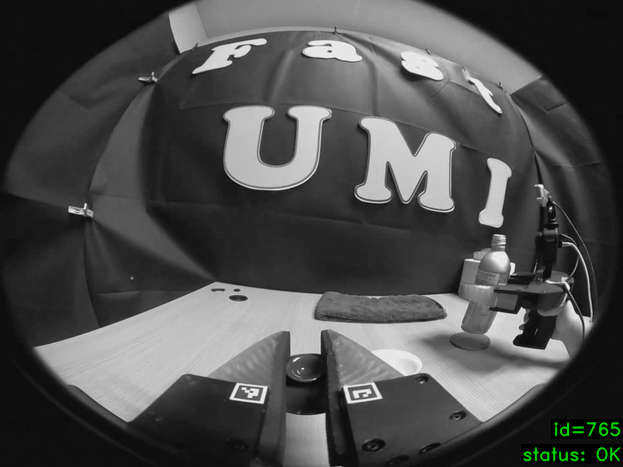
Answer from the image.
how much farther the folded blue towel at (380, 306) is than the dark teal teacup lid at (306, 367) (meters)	0.387
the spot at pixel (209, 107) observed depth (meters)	0.539
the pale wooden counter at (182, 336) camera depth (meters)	0.259
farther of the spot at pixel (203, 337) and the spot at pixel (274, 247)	spot at pixel (274, 247)
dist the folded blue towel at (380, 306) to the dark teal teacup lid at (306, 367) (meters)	0.446
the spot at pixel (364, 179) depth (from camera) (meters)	0.587
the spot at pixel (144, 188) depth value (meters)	0.527
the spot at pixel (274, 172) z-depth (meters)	0.570
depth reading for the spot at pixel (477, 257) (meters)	0.584
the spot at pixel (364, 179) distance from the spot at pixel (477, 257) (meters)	0.533
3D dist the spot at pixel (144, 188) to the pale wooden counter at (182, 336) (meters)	0.580
